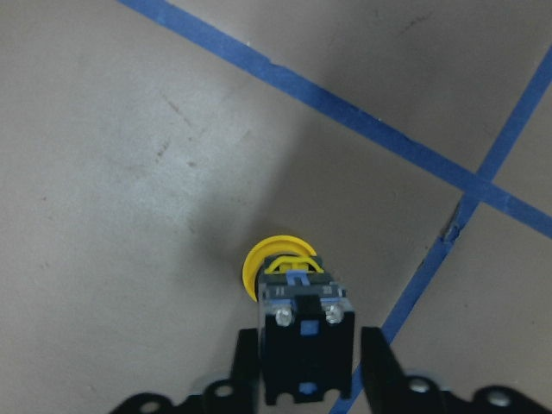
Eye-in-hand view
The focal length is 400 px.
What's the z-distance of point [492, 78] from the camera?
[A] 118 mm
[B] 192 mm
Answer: [B] 192 mm
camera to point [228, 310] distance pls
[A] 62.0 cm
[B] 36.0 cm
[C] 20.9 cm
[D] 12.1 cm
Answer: [C] 20.9 cm
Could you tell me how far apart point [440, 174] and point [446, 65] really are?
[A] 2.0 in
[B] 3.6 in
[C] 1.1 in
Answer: [A] 2.0 in
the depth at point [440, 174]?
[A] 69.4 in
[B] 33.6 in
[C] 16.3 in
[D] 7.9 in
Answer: [D] 7.9 in
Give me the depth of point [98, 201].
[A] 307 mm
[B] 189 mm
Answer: [B] 189 mm
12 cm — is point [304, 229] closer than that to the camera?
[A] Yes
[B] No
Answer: [B] No
